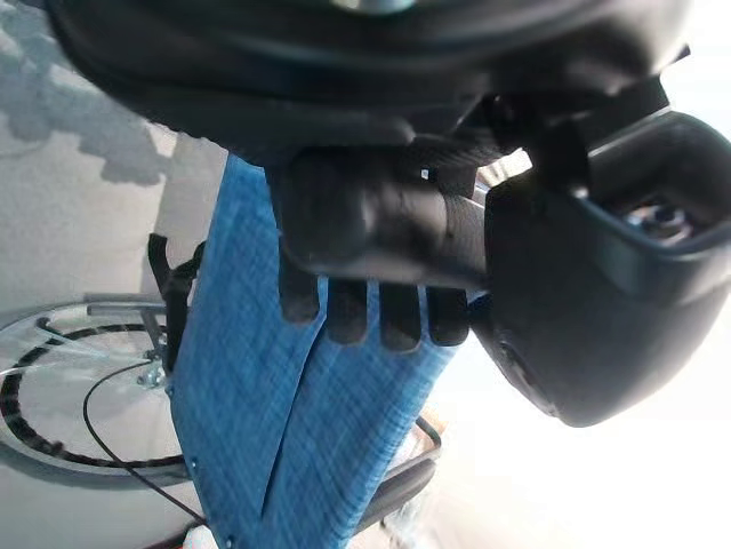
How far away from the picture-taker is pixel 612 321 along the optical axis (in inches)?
2.37

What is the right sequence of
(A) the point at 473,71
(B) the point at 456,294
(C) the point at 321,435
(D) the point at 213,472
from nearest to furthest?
(A) the point at 473,71 < (B) the point at 456,294 < (C) the point at 321,435 < (D) the point at 213,472

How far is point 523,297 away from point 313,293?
8.5 centimetres

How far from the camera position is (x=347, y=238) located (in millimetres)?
69

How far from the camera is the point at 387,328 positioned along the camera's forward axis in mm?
144

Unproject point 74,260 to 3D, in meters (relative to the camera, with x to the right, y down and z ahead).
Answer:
(-0.609, -0.055, 0.685)

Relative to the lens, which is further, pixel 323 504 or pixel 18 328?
pixel 18 328

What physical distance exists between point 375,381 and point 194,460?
335mm

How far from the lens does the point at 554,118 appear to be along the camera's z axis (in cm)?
5.8

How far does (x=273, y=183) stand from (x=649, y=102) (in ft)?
0.237

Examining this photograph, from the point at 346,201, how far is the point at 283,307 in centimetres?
7.8

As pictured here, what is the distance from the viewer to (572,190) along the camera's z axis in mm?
60

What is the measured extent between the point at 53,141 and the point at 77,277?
0.858 feet

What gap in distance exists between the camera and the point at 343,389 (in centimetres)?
23.1

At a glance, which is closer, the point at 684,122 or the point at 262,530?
the point at 684,122

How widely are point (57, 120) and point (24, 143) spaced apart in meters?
0.063

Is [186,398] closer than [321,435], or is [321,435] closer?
[321,435]

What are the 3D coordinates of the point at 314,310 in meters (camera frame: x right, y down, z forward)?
(-0.027, 0.009, 0.140)

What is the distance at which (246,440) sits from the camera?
1.048ft

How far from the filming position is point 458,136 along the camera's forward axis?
7.2 cm

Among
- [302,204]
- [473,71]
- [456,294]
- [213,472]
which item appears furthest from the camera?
[213,472]

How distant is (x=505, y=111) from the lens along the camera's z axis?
2.48 inches

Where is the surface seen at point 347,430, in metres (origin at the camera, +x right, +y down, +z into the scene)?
(-0.022, 0.093, 0.225)
